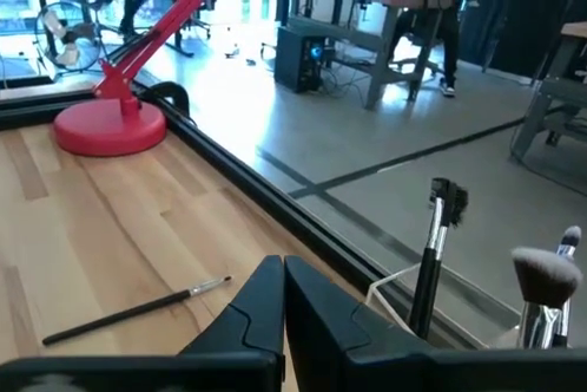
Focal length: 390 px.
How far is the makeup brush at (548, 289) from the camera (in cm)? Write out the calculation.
True size ≈ 4.1 cm
Endpoints: (546, 251), (552, 338)
Apparent size = √((552 - 546)² + (338 - 251)²) = 87 px
Depth = focal length · true size / apparent size = 390 · 4.1 / 87 = 18.4 cm
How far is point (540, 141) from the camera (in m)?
2.839
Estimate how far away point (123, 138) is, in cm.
48.1
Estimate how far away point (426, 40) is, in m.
3.272
